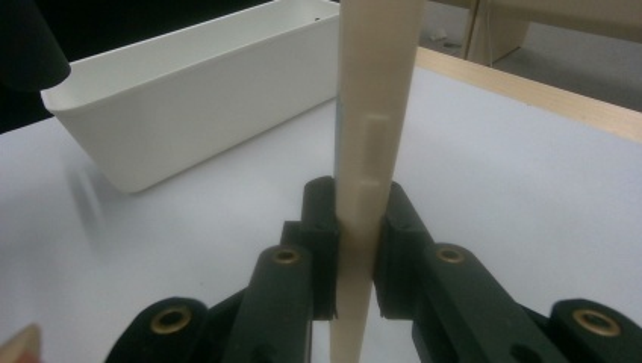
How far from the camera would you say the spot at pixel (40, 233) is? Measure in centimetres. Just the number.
27.2
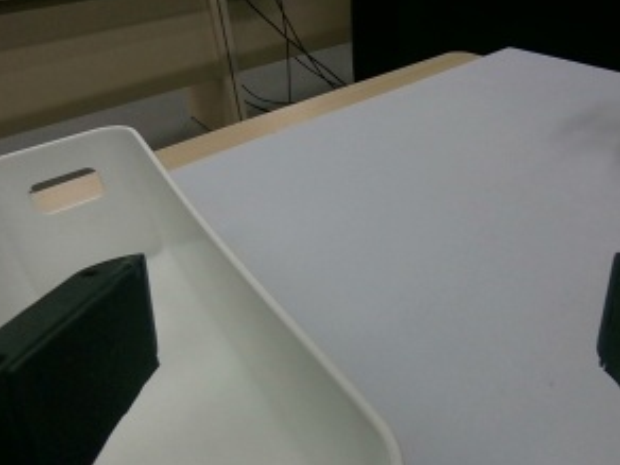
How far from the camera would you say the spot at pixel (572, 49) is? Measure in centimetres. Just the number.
108.4
